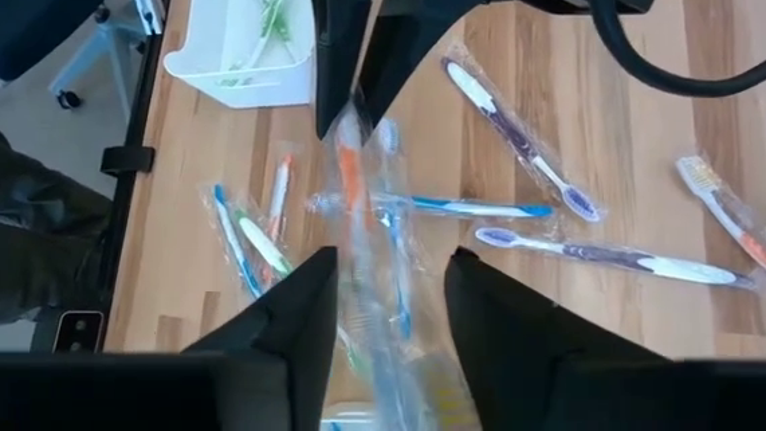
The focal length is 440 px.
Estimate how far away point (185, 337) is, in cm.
38.8
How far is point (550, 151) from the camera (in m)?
0.353
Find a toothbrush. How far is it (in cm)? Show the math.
Position in the image: (576, 200)
Opposite edges: (443, 60), (596, 221)
Size in the image = sqrt((596 - 443)**2 + (221 - 60)**2) = 222 px
Real size ~ 18.4 cm
Distance = focal length * real size / size in the image = 440 * 18.4 / 222 = 36.5 cm
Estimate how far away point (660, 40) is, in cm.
35.3
